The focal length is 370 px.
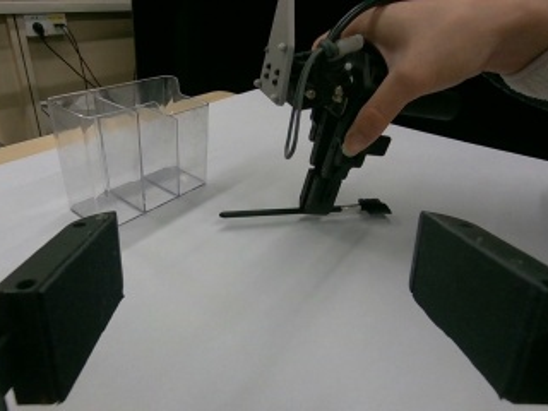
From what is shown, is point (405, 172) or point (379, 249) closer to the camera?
point (379, 249)

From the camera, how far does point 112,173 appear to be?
0.925 ft

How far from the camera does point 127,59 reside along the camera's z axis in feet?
5.772

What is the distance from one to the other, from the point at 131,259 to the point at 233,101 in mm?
442

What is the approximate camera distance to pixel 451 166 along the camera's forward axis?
49.8cm

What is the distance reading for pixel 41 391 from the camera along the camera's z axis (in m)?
0.063

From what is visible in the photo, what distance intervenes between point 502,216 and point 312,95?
0.826ft

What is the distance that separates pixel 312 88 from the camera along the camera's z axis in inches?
11.10

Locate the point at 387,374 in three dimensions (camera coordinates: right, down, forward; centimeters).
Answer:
(6.6, 9.8, 22.3)

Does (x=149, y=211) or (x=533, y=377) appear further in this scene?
(x=149, y=211)

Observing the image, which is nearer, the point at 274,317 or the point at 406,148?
the point at 274,317

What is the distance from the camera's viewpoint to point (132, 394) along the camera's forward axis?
0.187 meters

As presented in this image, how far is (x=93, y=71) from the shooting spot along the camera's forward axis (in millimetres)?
1645

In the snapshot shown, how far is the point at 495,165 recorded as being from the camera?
52.1 centimetres

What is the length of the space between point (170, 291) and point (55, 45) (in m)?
1.634

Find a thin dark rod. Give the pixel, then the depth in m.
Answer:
[264, 211], 0.338 m

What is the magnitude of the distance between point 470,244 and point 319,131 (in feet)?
0.813

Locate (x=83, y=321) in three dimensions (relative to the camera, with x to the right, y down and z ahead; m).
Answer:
(-0.040, 0.024, 0.073)
